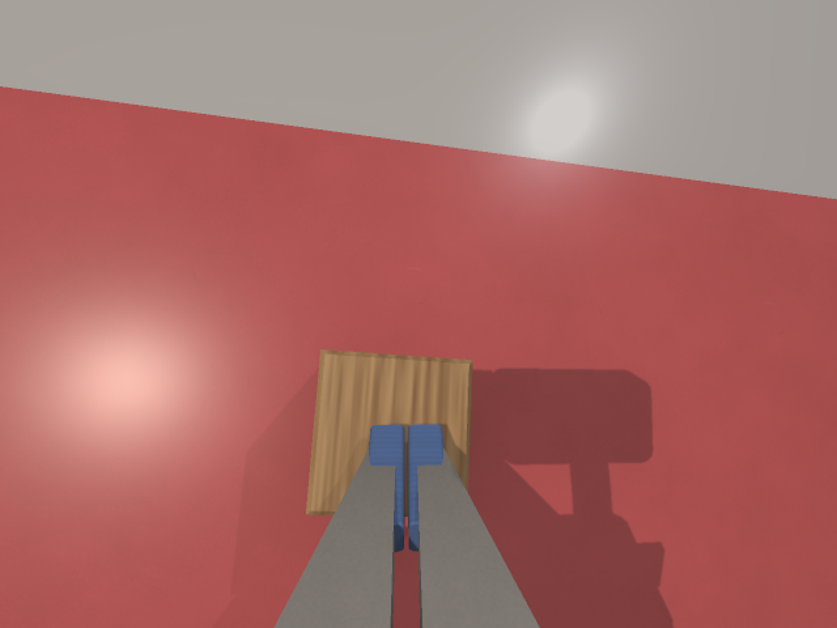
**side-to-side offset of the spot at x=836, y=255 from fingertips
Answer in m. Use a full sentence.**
The lateral shift required before the jaws line up with the spot at x=836, y=255 is 0.210 m right.

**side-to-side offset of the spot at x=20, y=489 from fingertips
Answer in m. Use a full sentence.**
The lateral shift required before the jaws line up with the spot at x=20, y=489 is 0.133 m left.

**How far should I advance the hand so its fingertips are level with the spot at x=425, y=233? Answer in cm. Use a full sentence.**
In the gripper's forward direction, the gap from the tips to the spot at x=425, y=233 measures 8.9 cm.

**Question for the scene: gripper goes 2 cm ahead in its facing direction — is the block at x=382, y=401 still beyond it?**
no

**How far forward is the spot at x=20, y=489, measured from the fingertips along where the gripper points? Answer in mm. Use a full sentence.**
In the gripper's forward direction, the gap from the tips to the spot at x=20, y=489 measures 16 mm.

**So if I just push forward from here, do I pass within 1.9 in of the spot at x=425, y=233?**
yes

